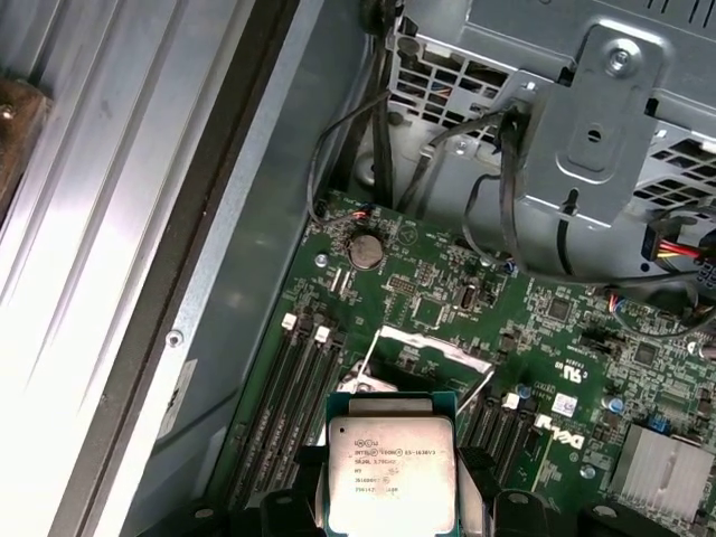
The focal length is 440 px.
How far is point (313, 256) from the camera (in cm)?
27.3
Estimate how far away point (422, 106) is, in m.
0.264
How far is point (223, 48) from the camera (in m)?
0.300
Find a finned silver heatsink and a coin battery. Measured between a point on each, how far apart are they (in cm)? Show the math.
Finned silver heatsink: at (661, 469), depth ~ 25.2 cm
Coin battery: at (365, 247), depth ~ 26.7 cm
Gap in the image plane ~ 21.4 cm
Depth gap = 26.7 - 25.2 = 1.5 cm
Distance = sqrt(gap in the image plane**2 + depth gap**2) = sqrt(21.4**2 + 1.5**2) = 21.5 cm
